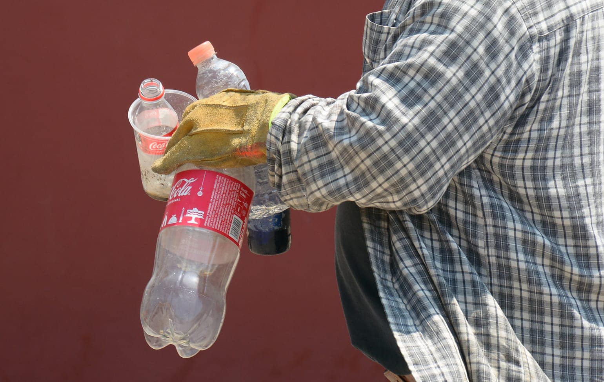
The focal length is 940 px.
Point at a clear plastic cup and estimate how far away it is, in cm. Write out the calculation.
Location: (157, 147)
Edges: (148, 195), (166, 89)
Size in the image = √((166 − 148)² + (195 − 89)²) = 108 px
Real size ≈ 14.9 cm
Distance from the camera = focal length × real size / size in the image = 940 × 14.9 / 108 = 129.7 cm
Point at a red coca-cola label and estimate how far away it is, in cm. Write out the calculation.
Location: (209, 204)
Edges: (170, 194), (249, 211)
Size in the image = √((249 − 170)² + (211 − 194)²) = 81 px
Real size ≈ 10.1 cm
Distance from the camera = focal length × real size / size in the image = 940 × 10.1 / 81 = 117.2 cm
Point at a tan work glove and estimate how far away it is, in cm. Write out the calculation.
Location: (223, 131)
Edges: (151, 167), (294, 96)
Size in the image = √((294 − 151)² + (167 − 96)²) = 160 px
Real size ≈ 19.8 cm
Distance from the camera = focal length × real size / size in the image = 940 × 19.8 / 160 = 116.3 cm
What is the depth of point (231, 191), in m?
1.18
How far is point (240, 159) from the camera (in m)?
1.16
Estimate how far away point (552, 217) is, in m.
1.08
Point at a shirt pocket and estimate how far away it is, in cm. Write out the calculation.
Location: (378, 37)
Edges: (370, 69), (384, 10)
Size in the image = √((384 − 370)² + (69 − 10)²) = 61 px
Real size ≈ 7.5 cm
Distance from the camera = focal length × real size / size in the image = 940 × 7.5 / 61 = 115.6 cm
